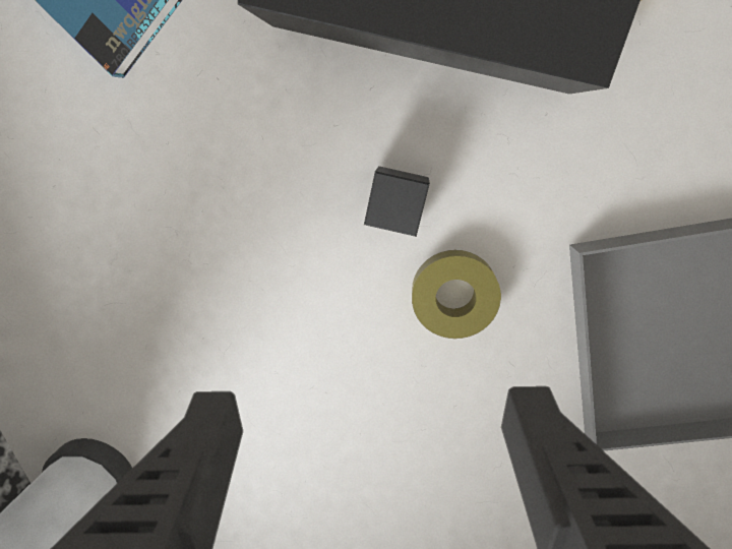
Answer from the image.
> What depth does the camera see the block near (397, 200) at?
Approx. 13 in
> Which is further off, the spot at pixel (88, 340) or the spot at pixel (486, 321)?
The spot at pixel (88, 340)
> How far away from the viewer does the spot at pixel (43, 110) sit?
Approx. 15 in
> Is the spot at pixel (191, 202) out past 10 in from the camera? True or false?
True
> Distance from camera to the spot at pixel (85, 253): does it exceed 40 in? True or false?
False
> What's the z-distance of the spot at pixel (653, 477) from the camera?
Approx. 17 in
